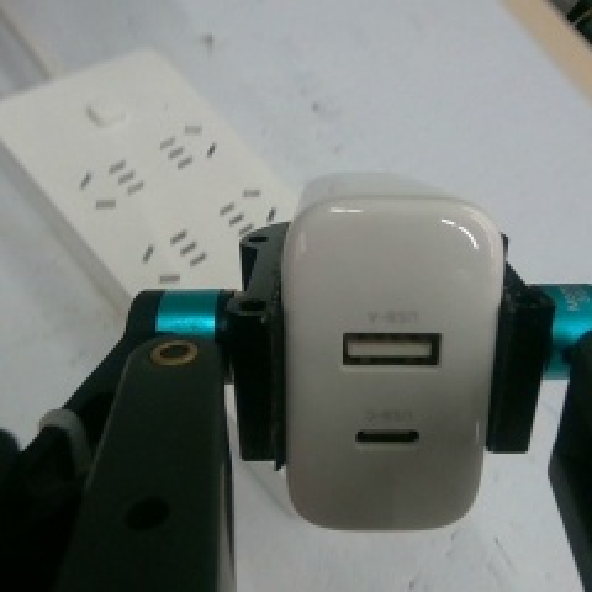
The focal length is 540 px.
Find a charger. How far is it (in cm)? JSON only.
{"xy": [393, 262], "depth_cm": 8.5}
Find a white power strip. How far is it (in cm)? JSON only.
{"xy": [146, 171], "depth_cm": 22.5}
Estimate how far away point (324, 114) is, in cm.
30.8
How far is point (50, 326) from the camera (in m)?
0.215
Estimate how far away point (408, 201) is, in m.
0.084
